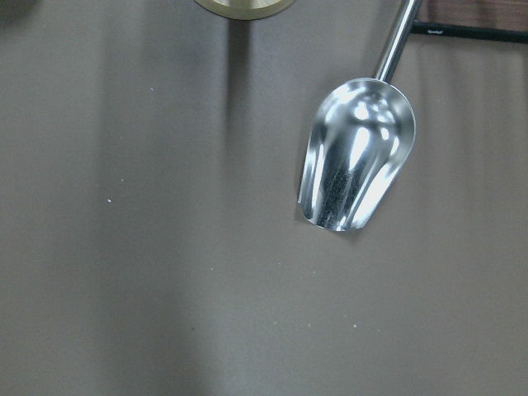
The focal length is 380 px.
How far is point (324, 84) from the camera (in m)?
0.401
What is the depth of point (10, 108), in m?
0.371
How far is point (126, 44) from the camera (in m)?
0.386
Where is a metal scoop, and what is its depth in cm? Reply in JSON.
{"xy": [361, 139], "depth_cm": 36.9}
